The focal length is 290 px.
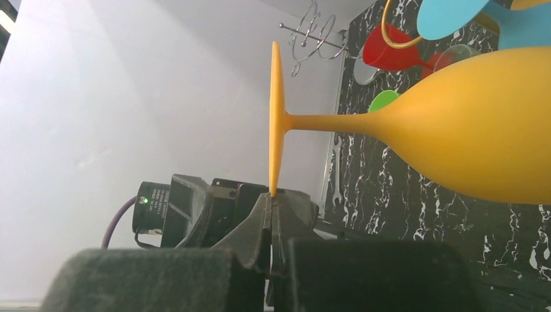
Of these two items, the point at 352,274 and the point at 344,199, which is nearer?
the point at 352,274

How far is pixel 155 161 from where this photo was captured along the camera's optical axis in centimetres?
85.3

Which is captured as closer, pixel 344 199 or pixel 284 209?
pixel 284 209

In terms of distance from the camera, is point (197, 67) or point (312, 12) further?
point (312, 12)

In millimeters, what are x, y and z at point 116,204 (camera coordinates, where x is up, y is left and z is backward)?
(-136, 446, -808)

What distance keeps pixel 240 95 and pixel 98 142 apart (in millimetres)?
442

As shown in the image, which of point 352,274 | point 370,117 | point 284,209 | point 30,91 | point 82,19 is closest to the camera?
point 352,274

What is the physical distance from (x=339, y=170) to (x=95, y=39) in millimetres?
804

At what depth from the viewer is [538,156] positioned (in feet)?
0.378

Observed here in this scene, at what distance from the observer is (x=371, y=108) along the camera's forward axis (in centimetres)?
55.8

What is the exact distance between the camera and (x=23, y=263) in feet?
2.369

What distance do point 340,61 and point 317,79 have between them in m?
0.139

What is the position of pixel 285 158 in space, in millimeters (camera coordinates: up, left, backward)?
(-9, -35, -1017)

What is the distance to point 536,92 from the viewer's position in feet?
0.369

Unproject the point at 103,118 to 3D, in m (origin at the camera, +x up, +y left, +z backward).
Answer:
(0.105, 0.482, -0.809)

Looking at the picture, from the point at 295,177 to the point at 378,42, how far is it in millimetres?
544

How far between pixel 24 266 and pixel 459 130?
3.204 ft

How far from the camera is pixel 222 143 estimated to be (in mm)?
930

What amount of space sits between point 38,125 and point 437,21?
0.914m

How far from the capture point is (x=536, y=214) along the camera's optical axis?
1.354 ft

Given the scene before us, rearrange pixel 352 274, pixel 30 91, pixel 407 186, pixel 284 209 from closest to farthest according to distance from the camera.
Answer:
pixel 352 274 < pixel 284 209 < pixel 407 186 < pixel 30 91

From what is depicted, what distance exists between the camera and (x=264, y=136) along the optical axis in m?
0.987

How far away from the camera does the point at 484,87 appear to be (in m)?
0.120
